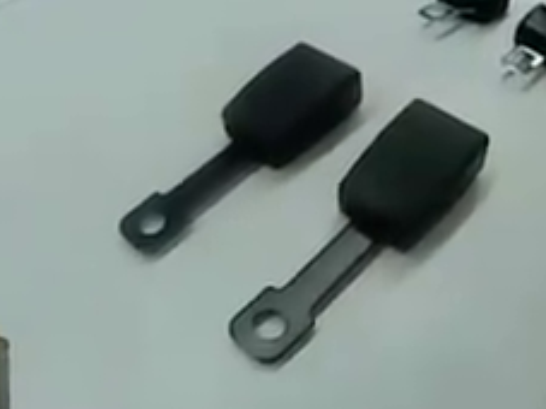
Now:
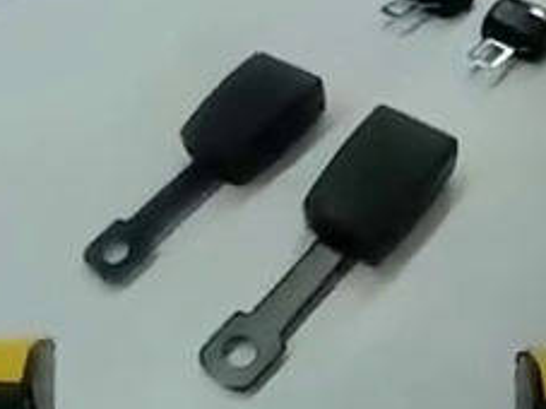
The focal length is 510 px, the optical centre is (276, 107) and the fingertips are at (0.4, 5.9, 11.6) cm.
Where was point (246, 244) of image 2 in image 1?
[280, 223]
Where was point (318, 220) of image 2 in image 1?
[351, 204]
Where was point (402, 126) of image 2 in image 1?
[437, 120]
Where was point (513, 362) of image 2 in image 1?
out of view
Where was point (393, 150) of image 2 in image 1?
[426, 143]
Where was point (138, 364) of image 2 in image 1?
[166, 333]
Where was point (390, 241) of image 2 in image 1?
[420, 229]
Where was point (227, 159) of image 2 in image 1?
[265, 143]
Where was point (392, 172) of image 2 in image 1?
[424, 163]
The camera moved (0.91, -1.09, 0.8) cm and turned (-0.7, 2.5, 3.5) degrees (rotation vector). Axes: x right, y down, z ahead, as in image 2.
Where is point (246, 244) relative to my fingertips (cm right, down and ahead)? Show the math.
In image 1: (280, 223)
Lens distortion: small
Without the rotation = (280, 223) rotated by (0.7, -2.5, -3.5) degrees = (265, 217)
Shift in y = 217 − 244 = -27 px
Pixels from centre = 217 − 107 = 110 px
Depth = (focal length × move down − pixels from centre × move ahead) / shift = (510 × (-1.09) − 110 × 0.8) / (-27) = (-555.9 − 88) / (-27) = -643.9 / (-27) = 23.8 cm
Right of the camera ≈ -1.5 cm
Down from the camera ≈ 6.6 cm
Offset = (right, down, depth) − fingertips = (-1.5, 6.6, 23.8) − (0.4, 5.9, 11.6) = (-1.9, 0.7, 12.2) cm
Would the fingertips close on that exact spot? no
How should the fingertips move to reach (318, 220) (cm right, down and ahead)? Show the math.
In image 1: (351, 204)
Lens distortion: small
Without the rotation = (351, 204) rotated by (0.7, -2.5, -3.5) degrees = (334, 193)
Shift in y = 193 − 220 = -27 px
Pixels from centre = 193 − 107 = 86 px
Depth = (focal length × move down − pixels from centre × move ahead) / shift = (510 × (-1.09) − 86 × 0.8) / (-27) = (-555.9 − 68.8) / (-27) = -624.7 / (-27) = 23.1 cm
Right of the camera = (x − centre x) × depth / focal length = (318 − 276) × 23.1 / 510 = 1.9 cm
Down from the camera = (y − centre y) × depth / focal length = (220 − 107) × 23.1 / 510 = 5.1 cm
Offset = (right, down, depth) − fingertips = (1.9, 5.1, 23.1) − (0.4, 5.9, 11.6) = (1.5, -0.8, 11.5) cm
Would the fingertips close on that exact spot? no
